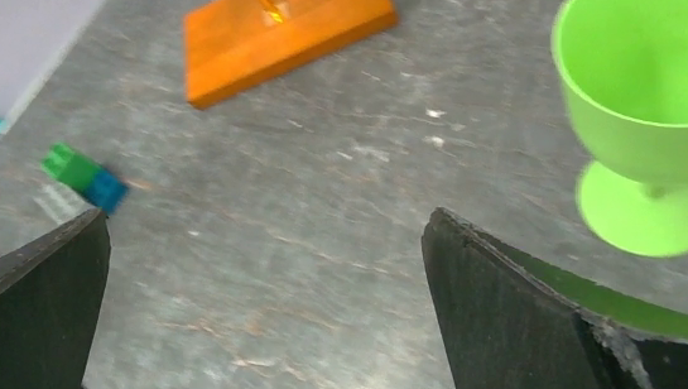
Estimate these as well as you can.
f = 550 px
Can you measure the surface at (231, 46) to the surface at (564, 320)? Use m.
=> 0.486 m
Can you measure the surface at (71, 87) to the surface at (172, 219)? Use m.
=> 0.273 m
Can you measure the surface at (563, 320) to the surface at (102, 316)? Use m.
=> 0.472 m
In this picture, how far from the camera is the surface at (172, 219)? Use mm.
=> 489 mm
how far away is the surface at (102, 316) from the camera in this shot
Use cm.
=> 47.5 cm
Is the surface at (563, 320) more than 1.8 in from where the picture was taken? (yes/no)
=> Yes
